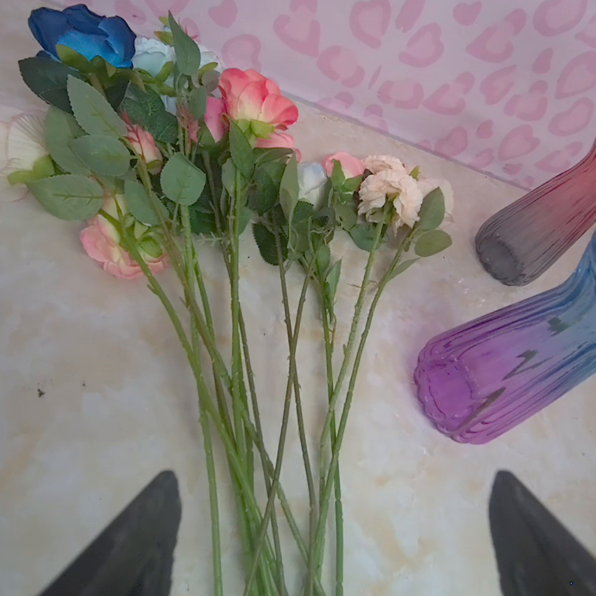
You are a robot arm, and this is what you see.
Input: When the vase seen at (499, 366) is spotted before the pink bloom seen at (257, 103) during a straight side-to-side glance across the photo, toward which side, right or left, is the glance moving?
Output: Left.
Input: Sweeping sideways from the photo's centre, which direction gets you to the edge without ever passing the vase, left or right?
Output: Left.
